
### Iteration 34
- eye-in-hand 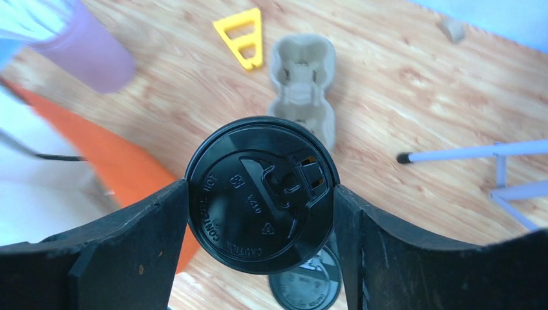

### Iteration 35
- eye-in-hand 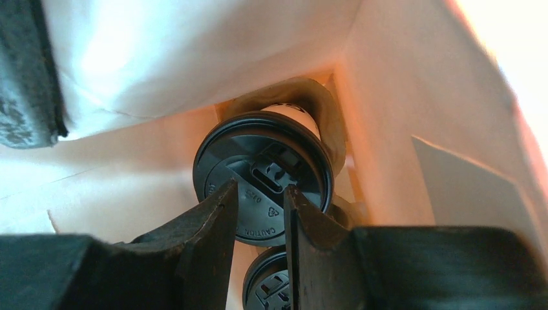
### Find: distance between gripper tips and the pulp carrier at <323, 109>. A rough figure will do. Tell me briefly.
Looks like 6 cm.


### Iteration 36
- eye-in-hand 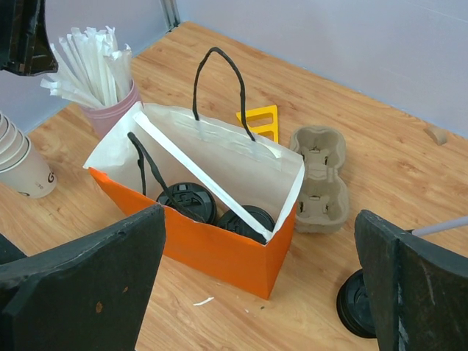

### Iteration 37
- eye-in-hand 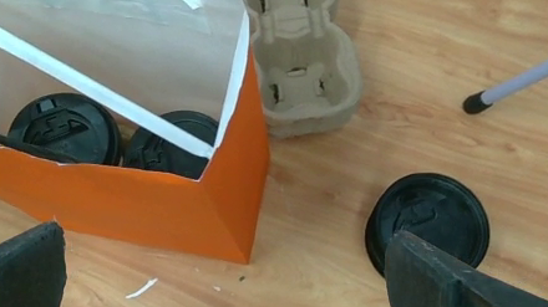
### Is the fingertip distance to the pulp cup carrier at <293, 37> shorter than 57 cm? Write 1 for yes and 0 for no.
1

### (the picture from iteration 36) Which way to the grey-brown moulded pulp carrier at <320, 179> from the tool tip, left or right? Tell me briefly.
From what I can see, right.

